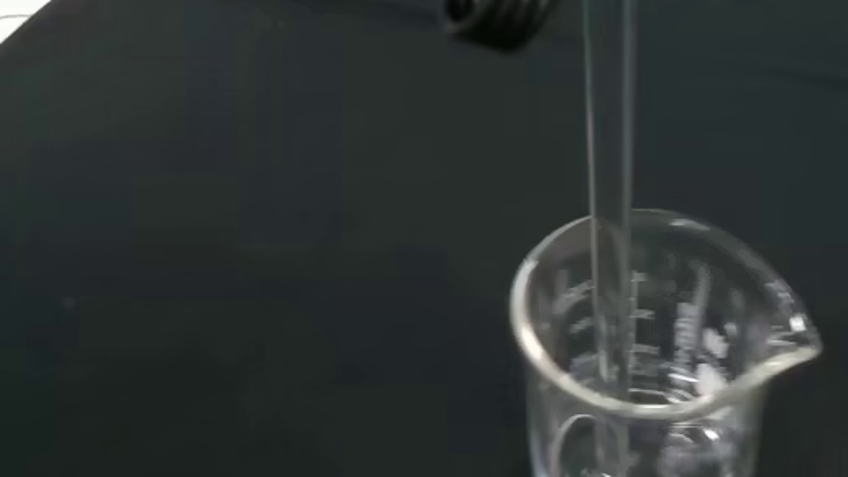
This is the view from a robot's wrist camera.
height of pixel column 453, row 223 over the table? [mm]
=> 0
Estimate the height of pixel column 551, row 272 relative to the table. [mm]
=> 90
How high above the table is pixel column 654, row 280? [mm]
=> 72
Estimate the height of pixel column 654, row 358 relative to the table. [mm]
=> 36
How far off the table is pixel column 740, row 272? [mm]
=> 89
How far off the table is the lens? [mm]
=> 295
